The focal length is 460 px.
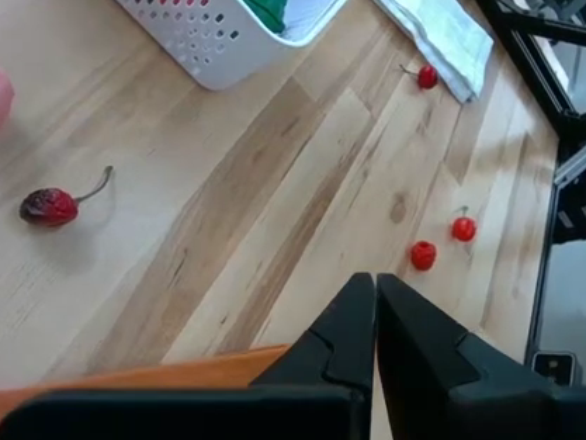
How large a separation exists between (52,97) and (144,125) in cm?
4.8

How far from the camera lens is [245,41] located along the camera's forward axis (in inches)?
9.91

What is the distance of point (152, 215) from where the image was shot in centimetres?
26.9

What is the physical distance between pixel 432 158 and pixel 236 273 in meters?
0.265

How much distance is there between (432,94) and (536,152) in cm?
25.4

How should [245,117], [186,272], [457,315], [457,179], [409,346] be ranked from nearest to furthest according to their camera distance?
[409,346]
[186,272]
[245,117]
[457,315]
[457,179]

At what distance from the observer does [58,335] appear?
0.750ft

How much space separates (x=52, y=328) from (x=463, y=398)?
0.729ft

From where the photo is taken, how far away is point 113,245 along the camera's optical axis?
25.3 cm

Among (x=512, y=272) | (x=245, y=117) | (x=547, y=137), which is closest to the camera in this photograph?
(x=245, y=117)

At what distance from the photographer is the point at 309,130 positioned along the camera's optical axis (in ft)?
1.185

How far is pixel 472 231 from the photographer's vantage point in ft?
1.472

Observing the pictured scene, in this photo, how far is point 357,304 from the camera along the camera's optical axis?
8.6 cm

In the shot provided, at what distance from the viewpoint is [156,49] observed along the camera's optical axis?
0.294 m

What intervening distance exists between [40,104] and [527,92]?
661 mm

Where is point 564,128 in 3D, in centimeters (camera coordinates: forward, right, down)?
(69.2, 43.9, -14.8)

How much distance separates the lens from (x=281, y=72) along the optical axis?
0.357 meters

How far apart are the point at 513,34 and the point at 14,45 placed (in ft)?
2.066

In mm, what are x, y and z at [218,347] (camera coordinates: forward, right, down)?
(276, -43, 76)

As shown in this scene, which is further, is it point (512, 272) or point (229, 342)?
point (512, 272)

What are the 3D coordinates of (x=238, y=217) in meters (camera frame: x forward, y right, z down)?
(0.304, -0.035, -0.002)

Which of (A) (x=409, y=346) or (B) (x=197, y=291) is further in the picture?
(B) (x=197, y=291)

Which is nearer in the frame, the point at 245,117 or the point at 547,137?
the point at 245,117
